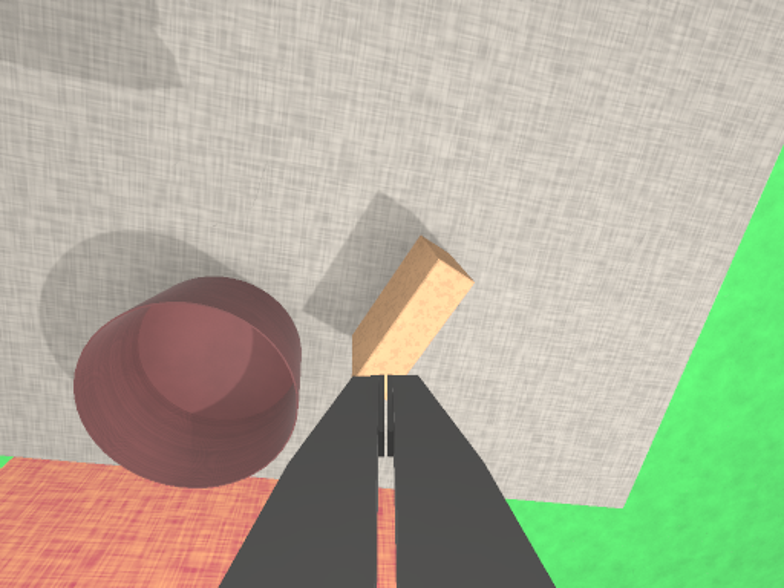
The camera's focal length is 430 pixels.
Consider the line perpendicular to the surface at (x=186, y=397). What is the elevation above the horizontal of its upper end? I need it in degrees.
90°
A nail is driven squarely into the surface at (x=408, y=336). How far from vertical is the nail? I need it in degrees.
0°
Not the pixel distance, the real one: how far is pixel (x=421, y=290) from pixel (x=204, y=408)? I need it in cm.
20 centimeters
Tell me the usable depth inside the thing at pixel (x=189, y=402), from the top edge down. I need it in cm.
6 centimeters
